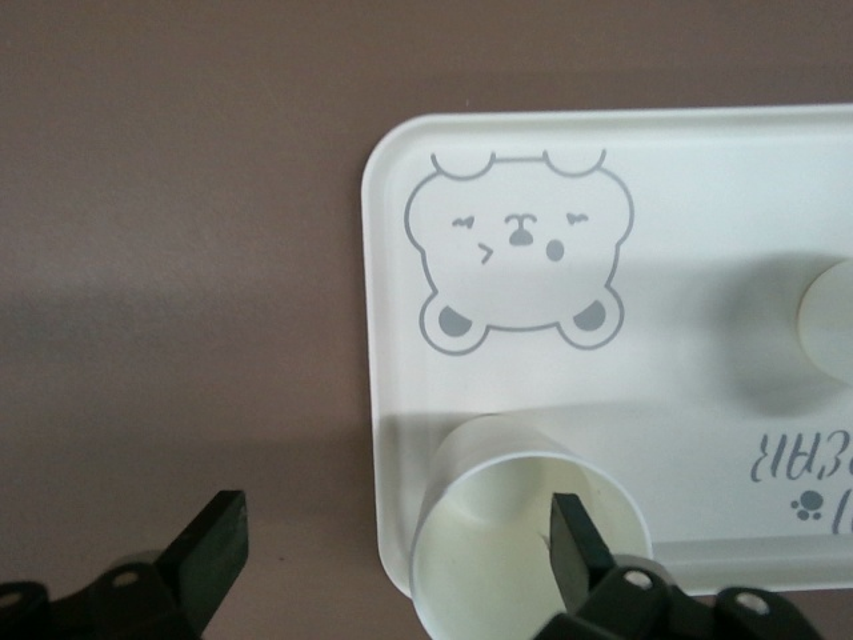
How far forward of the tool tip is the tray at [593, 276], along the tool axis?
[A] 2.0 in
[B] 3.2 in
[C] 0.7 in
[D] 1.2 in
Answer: B
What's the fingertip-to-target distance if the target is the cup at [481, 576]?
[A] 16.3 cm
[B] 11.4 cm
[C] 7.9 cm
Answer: C
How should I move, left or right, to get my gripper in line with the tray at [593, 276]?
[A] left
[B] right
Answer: B
